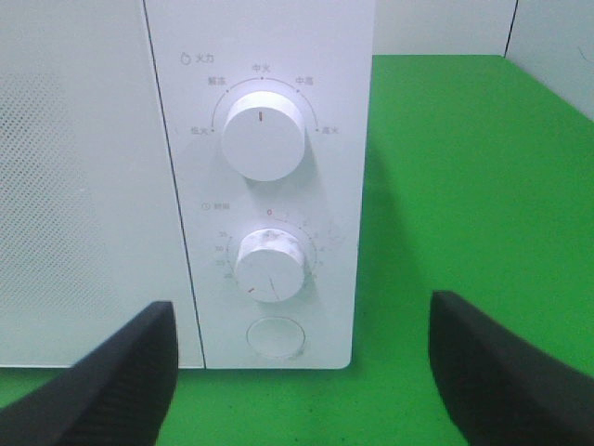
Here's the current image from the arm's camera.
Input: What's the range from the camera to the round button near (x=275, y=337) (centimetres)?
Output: 28.3 cm.
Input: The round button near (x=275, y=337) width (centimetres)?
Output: 3.5 cm.
